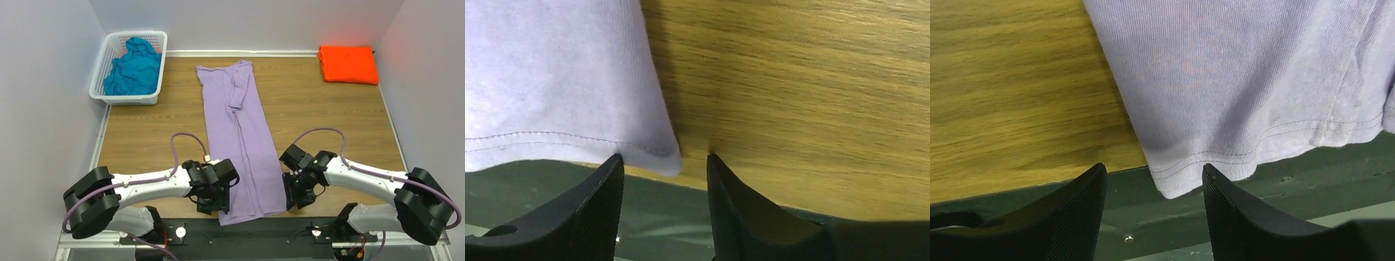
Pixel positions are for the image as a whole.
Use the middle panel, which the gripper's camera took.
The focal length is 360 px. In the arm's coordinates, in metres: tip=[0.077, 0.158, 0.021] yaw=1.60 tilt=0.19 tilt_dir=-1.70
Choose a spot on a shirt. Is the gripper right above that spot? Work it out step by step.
Shirt: pixel (512, 23)
Going straight down, the gripper lands at: (665, 158)
Offset right in the image ~ -0.046 m
Offset up in the image ~ 0.060 m
Image right, in the arm's axes = (cos(yaw), sin(yaw)) = (cos(1.60), sin(1.60)) = (-0.029, 1.000)
Image up, in the arm's axes = (-sin(yaw), cos(yaw)) = (-1.000, -0.029)
Move = offset right * image right + offset up * image up = -0.046 * (-0.029, 1.000) + 0.060 * (-1.000, -0.029) = (-0.059, -0.048) m
New position = tip + move = (0.077, 0.158) + (-0.059, -0.048) = (0.018, 0.110) m
Length of the move = sqrt((-0.059)**2 + (-0.048)**2) = 0.076 m
Lined up (within 0.02 m)? 0.076 >= 0.02, so no
